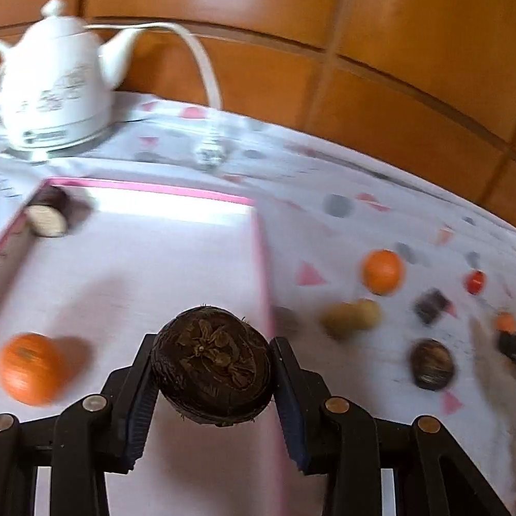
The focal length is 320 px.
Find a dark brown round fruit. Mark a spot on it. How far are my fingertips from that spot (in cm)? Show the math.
Where the fingertips would meet: at (213, 342), depth ≈ 13.1 cm
Dark brown round fruit: at (211, 372), depth ≈ 9.3 cm
Forward = object depth - fingertip depth = 9.3 - 13.1 = -3.8 cm
Right of the fingertips ≈ -0.1 cm
Down from the fingertips ≈ 0.0 cm
Total distance = sqrt(forward^2 + right^2 + down^2) = sqrt((-3.8)^2 + (-0.1)^2 + 0.0^2) = 3.8 cm
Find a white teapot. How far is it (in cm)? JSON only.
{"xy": [52, 106], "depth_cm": 29.3}
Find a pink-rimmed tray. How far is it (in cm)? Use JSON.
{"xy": [258, 256], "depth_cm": 22.4}
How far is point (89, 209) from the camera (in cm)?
27.1
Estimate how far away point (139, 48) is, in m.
0.393
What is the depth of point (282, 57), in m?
0.380
